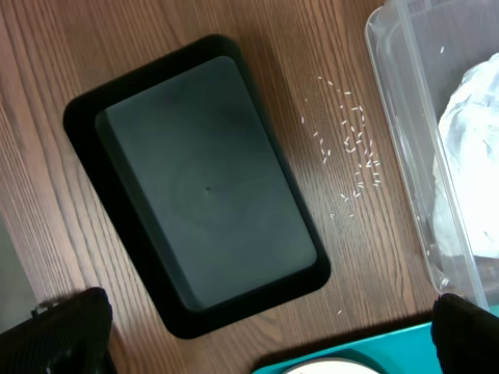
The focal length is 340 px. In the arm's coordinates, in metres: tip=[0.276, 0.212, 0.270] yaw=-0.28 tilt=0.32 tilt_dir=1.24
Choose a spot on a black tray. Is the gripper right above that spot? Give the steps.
Black tray: pixel (179, 164)
Going straight down, the gripper lands at: (268, 185)
Offset right in the image ~ -0.099 m
Offset up in the image ~ 0.021 m
Image right, in the arm's axes = (cos(yaw), sin(yaw)) = (cos(-0.28), sin(-0.28)) = (0.961, -0.276)
Image up, in the arm's axes = (-sin(yaw), cos(yaw)) = (0.276, 0.961)
Move = offset right * image right + offset up * image up = -0.099 * (0.961, -0.276) + 0.021 * (0.276, 0.961) = (-0.089, 0.048) m
Goal = tip + move = (0.276, 0.212) + (-0.089, 0.048) = (0.187, 0.260) m
Distance to move = sqrt((-0.089)**2 + 0.048**2) = 0.101 m
Lined up (within 0.02 m)? 0.101 >= 0.02, so no
